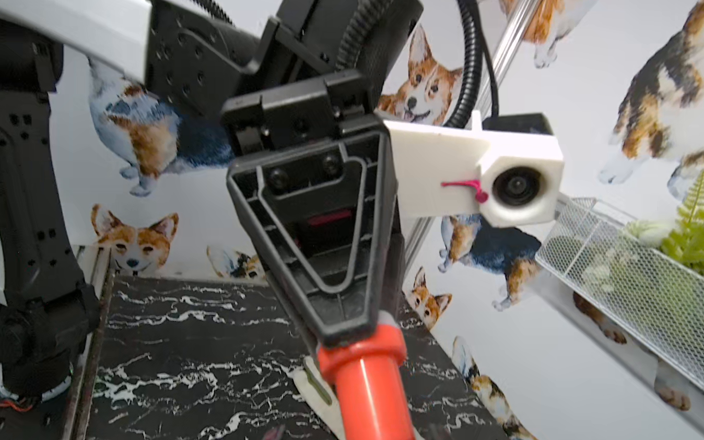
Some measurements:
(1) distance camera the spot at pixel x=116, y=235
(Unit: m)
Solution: Estimated at 0.690 metres.
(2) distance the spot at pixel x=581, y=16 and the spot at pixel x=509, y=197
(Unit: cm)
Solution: The distance is about 71.8 centimetres.
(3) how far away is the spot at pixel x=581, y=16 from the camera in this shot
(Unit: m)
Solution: 0.680 metres or so.
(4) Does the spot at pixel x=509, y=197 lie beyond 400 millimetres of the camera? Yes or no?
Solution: No
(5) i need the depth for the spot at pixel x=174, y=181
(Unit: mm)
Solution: The spot at pixel x=174, y=181 sits about 684 millimetres away.
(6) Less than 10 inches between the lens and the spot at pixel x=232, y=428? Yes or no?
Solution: No
